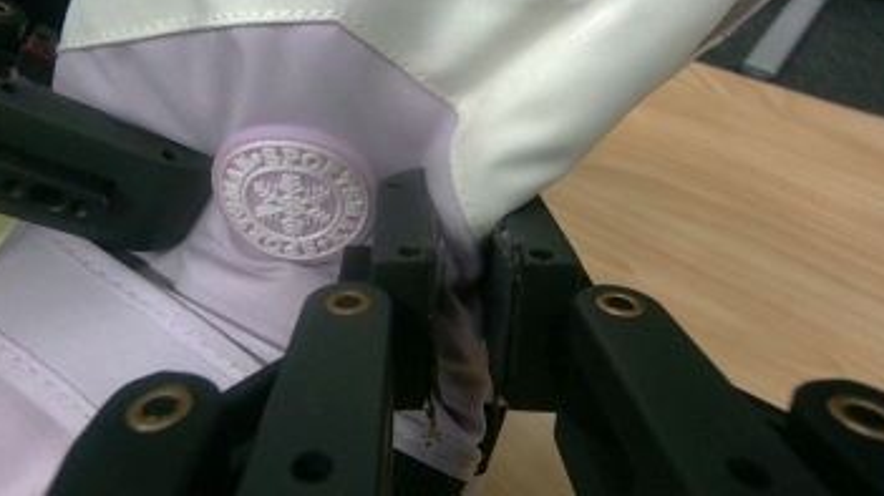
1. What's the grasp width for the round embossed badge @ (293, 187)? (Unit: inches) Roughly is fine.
About 1 in across.
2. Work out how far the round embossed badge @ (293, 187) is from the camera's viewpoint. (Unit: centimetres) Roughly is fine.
About 9 cm from the camera.
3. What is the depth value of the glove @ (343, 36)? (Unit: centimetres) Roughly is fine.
That's 8 cm.
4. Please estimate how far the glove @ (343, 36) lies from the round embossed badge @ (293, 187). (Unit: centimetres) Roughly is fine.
It comes to 3 cm.
